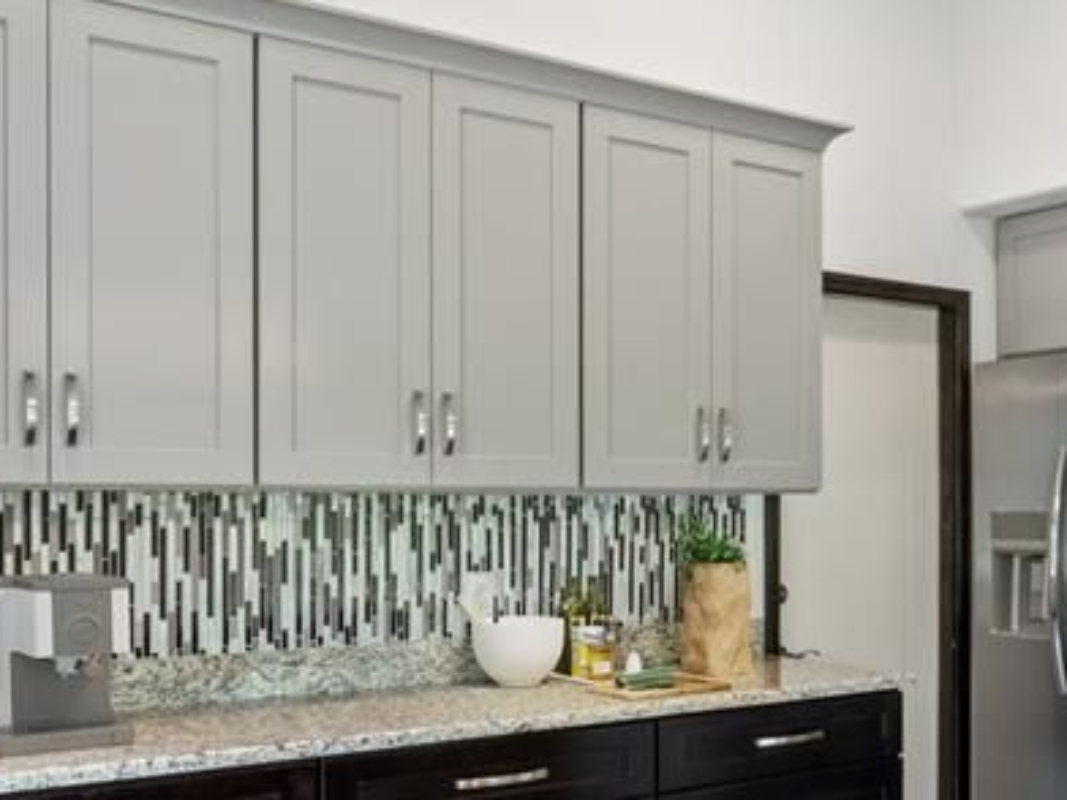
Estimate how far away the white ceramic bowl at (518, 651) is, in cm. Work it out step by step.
Edge pixels: (470, 642), (565, 642)
Physical size ≈ 23.1 cm
Size in the image = 565 - 470 = 95 px
Focal length ≈ 1410 px
Distance from the camera = focal length * physical size / size in the image = 1410 * 23.1 / 95 = 342.9 cm
